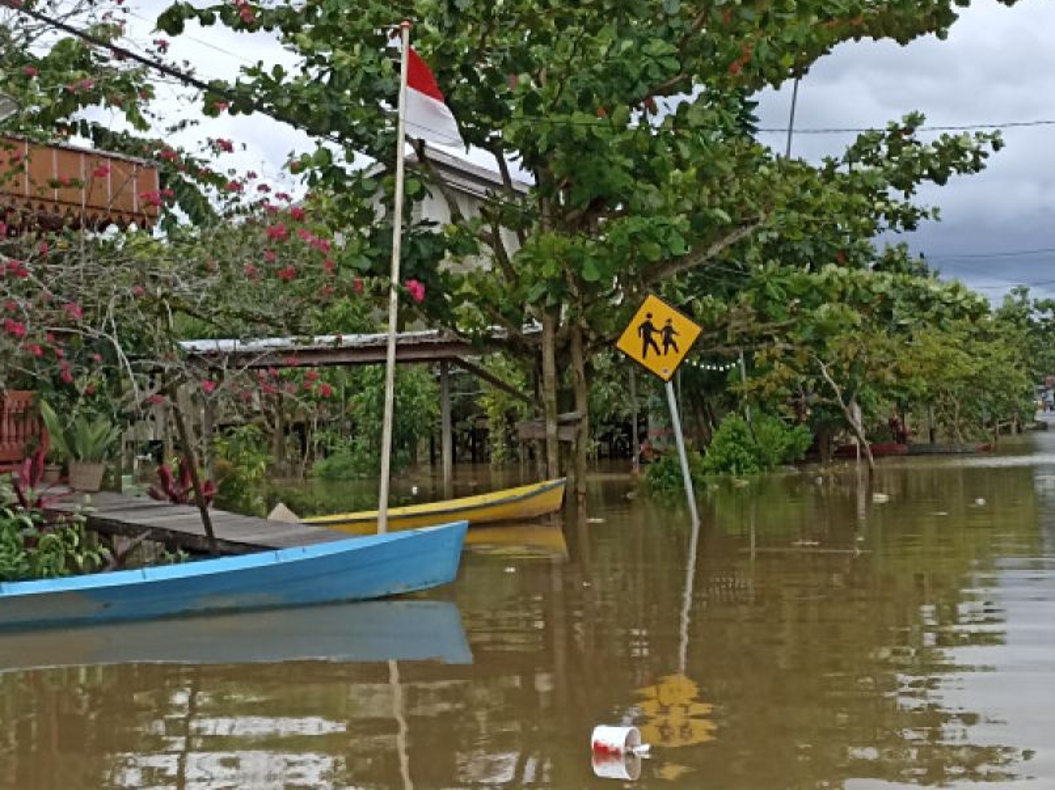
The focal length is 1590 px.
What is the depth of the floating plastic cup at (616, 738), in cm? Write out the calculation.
Opposite edges: (590, 740), (641, 741)
True span ~ 21.4 cm
Span in pixels = sqrt((641 - 590)**2 + (741 - 740)**2) = 51 px
Distance = focal length * true span / span in pixels = 1590 * 21.4 / 51 = 667.2 cm
